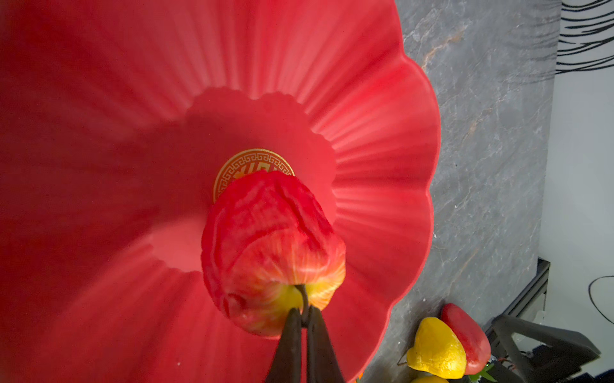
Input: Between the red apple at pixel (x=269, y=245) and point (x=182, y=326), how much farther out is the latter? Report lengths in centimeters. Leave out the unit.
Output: 5
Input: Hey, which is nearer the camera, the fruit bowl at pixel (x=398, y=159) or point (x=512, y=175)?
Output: fruit bowl at pixel (x=398, y=159)
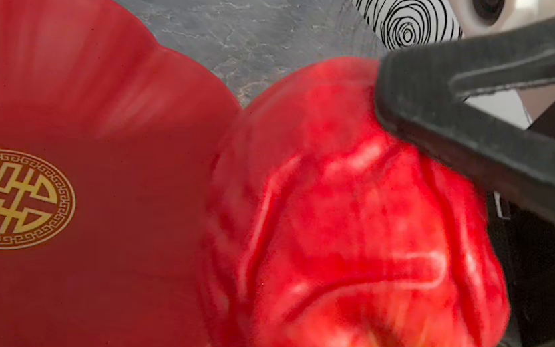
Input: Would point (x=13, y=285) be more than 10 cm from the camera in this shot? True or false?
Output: True.
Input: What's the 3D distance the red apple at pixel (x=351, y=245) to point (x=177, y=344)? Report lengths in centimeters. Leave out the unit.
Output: 16
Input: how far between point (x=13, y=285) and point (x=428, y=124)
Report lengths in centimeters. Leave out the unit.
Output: 24
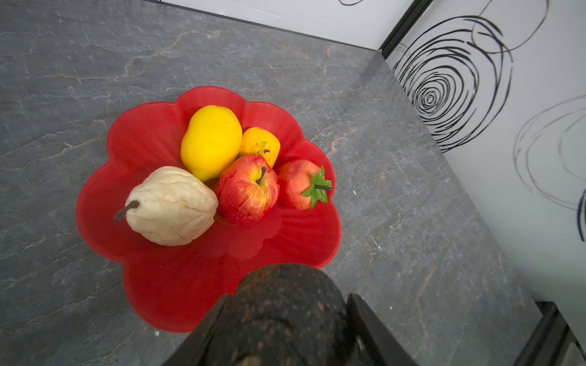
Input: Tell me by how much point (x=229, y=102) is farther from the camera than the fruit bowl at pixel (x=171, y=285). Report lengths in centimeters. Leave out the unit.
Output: 9
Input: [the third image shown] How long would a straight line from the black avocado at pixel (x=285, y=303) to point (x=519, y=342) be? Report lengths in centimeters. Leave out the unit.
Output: 54
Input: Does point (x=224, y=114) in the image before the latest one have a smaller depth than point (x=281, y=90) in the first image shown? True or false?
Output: False.
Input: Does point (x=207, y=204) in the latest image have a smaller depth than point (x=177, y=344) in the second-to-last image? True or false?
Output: True.
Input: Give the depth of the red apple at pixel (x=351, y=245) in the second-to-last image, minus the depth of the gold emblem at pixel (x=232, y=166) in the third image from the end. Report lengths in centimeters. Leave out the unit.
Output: -6
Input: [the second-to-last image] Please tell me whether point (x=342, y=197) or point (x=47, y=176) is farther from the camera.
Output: point (x=47, y=176)
